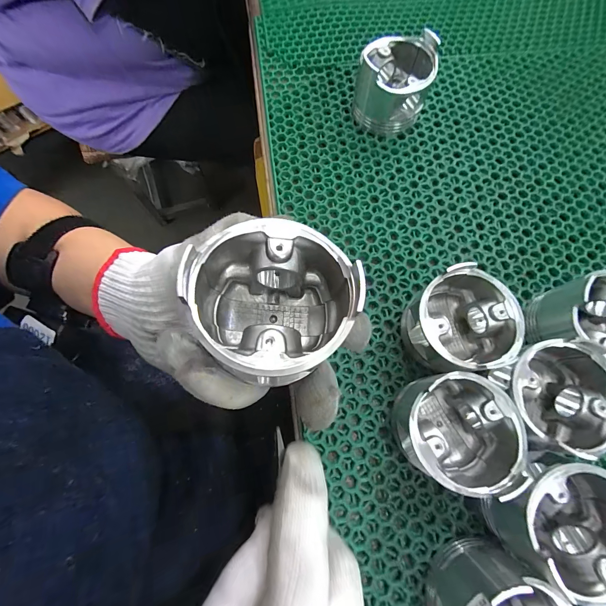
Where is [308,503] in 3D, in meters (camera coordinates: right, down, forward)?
(0.002, 0.079, 0.119)

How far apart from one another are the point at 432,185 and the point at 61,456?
0.35 metres

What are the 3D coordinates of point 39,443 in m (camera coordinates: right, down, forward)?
(-0.125, 0.067, 0.143)

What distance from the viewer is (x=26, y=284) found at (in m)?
0.21

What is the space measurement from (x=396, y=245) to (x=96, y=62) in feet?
1.83

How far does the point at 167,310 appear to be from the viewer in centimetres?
16.7

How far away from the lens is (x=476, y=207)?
289 mm

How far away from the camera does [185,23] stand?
1.632ft

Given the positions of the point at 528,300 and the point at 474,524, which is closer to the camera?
the point at 474,524

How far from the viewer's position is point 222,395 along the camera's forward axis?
5.77 inches

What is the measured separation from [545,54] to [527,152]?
0.15 m

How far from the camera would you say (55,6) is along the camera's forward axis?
0.41m

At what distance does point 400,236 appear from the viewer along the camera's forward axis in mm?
282

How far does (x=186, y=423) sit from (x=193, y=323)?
0.23m

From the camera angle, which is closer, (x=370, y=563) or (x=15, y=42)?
(x=370, y=563)

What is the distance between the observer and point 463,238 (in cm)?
28.0

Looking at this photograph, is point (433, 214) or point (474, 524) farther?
point (433, 214)

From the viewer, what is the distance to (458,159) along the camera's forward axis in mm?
304

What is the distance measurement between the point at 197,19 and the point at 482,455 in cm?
70.6

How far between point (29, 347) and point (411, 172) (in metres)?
0.33

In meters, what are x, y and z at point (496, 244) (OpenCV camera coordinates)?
(0.178, -0.054, 0.278)

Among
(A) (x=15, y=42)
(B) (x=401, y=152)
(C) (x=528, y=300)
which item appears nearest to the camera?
(C) (x=528, y=300)

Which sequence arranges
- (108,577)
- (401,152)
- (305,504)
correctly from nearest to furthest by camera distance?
(305,504), (108,577), (401,152)
